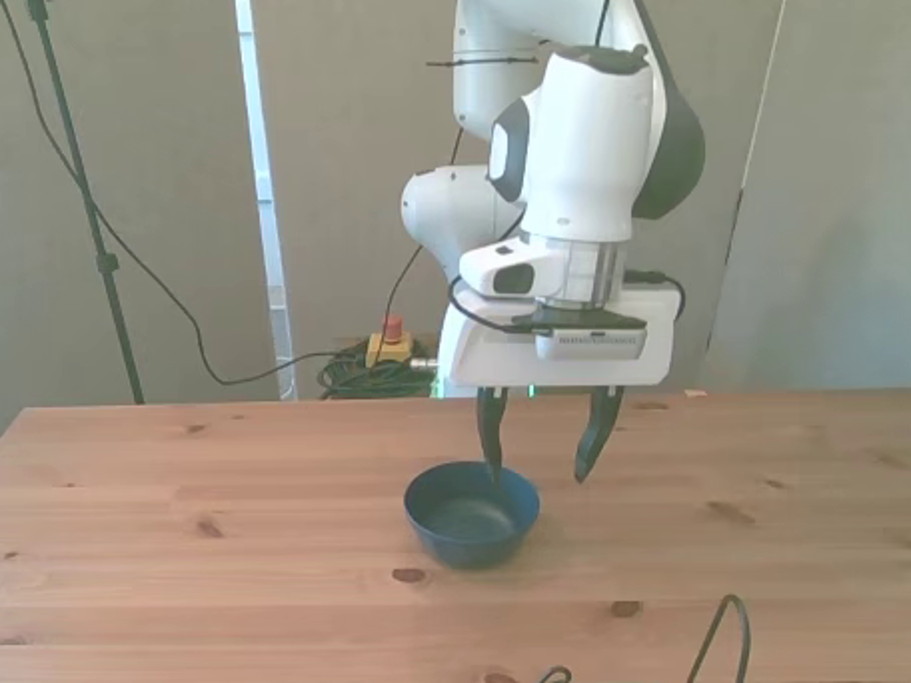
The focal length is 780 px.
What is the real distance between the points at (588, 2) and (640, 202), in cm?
20.4
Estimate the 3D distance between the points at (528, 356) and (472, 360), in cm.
4.7
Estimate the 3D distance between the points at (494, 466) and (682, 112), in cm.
32.6
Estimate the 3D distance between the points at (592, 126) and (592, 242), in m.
0.081
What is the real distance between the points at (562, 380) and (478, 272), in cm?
12.2
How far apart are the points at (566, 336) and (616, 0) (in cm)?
32.0
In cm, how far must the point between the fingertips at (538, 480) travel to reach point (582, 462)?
4.2
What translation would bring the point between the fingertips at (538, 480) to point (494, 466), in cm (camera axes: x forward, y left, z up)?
-2.7, 4.4, 1.3
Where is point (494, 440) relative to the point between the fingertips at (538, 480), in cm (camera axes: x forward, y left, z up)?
-3.8, 4.6, 3.5
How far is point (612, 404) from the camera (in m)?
0.676
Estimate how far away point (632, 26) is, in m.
0.691
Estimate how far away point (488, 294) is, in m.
0.594
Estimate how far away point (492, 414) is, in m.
0.662
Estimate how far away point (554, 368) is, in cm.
64.5
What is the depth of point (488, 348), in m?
0.628
